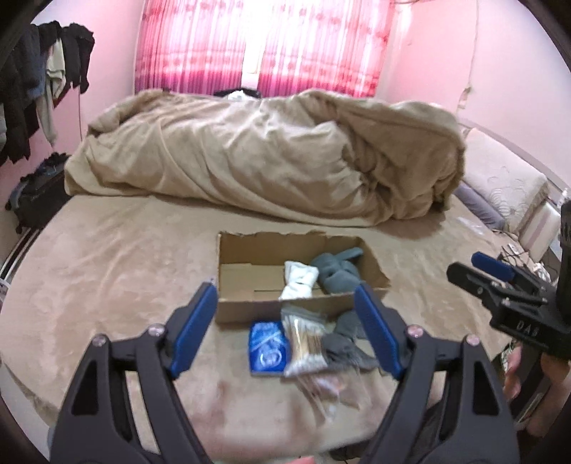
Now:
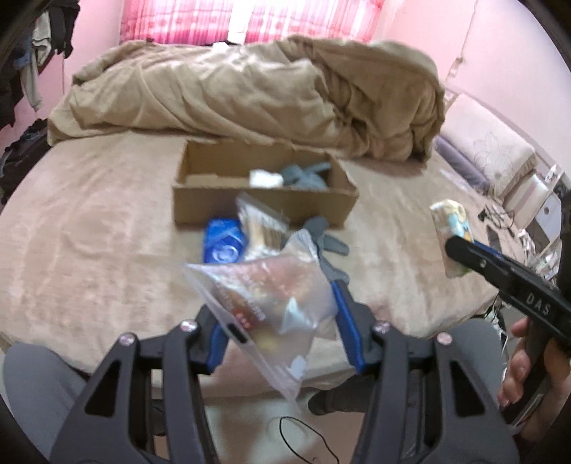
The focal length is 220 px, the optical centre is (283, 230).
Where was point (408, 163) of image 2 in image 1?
[427, 217]
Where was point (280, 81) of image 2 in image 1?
[307, 153]
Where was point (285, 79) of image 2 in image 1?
[312, 150]
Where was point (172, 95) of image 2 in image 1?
[196, 164]
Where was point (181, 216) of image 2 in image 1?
[223, 319]
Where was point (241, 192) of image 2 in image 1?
[284, 304]
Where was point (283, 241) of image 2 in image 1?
[324, 345]
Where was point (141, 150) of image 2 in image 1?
[167, 223]
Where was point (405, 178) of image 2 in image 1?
[427, 238]
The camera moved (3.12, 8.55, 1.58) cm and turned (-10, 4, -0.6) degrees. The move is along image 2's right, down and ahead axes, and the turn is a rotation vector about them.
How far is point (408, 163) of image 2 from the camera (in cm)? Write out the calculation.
Match in image 1: (427, 217)
Lens distortion: too large to triangulate
Depth by eye ≈ 69.5 cm
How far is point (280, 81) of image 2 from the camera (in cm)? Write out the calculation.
Match in image 1: (307, 153)
Lens distortion: too large to triangulate
Depth by eye ≈ 40.4 cm
